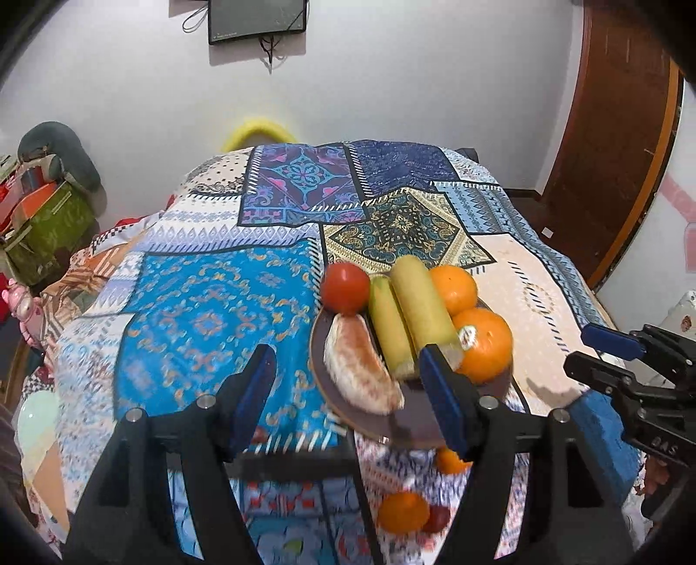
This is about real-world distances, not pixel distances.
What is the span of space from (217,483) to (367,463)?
171 millimetres

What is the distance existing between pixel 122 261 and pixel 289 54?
42.30 inches

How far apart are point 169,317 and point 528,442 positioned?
292 mm

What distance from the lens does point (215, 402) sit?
7.1 centimetres

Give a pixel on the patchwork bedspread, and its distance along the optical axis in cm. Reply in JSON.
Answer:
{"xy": [209, 304], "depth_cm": 26.1}

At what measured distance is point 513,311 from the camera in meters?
0.282

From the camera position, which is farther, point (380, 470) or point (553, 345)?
point (553, 345)

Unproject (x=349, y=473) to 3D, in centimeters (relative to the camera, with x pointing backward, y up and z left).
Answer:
(-16.8, -15.0, 0.0)

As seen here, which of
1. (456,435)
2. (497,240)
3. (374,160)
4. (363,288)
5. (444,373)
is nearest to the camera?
(456,435)

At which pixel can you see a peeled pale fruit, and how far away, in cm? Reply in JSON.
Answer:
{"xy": [358, 370], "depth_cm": 20.1}

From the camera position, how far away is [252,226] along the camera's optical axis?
1.205 ft

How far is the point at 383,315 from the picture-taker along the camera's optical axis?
0.240 metres

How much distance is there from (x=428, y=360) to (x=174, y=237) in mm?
378

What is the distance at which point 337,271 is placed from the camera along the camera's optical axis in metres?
0.239

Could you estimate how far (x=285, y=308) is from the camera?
0.869ft

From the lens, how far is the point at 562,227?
5.041ft

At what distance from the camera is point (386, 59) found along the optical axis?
3.009 ft

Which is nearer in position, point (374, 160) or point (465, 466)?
point (465, 466)

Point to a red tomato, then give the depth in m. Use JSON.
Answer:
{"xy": [345, 287], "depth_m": 0.236}

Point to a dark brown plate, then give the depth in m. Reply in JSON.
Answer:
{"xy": [417, 427], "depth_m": 0.184}

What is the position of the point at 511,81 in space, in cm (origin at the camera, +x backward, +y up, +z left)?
(-105.6, 121.4, -99.0)

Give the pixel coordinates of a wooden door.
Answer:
[609, 152]
